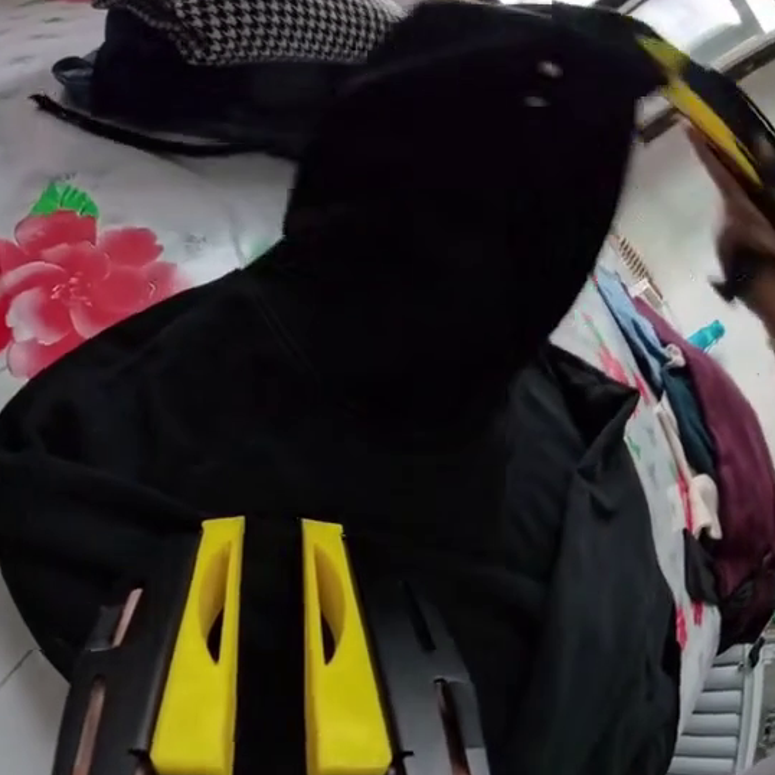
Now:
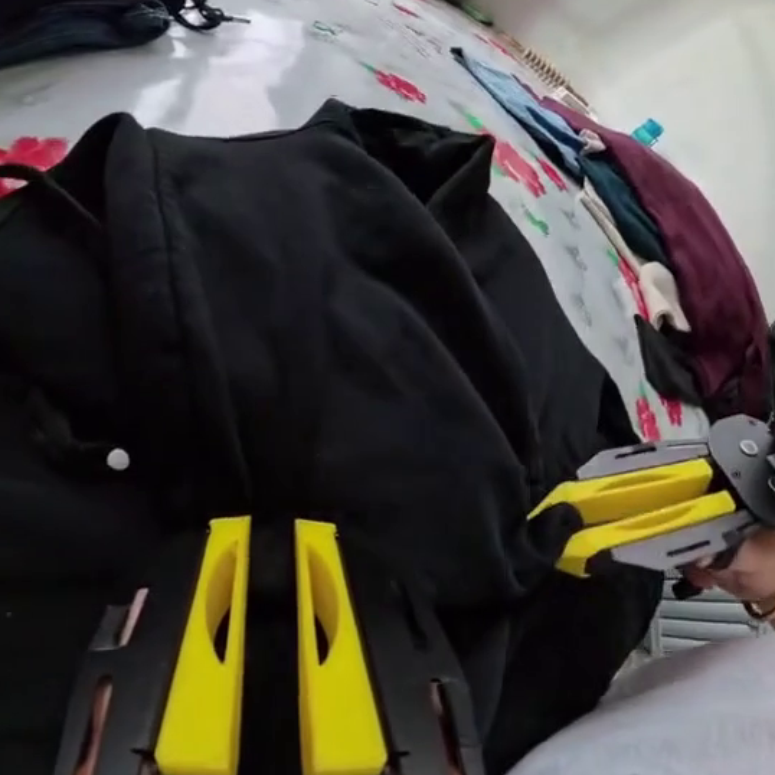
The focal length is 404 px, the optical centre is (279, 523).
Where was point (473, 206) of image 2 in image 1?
[616, 452]
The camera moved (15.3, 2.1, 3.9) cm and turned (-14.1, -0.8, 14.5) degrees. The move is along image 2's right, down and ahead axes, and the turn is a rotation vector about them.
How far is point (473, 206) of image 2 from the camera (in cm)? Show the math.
Match in image 1: (616, 452)
Lens distortion: too large to triangulate
Depth by eye ≈ 24.1 cm
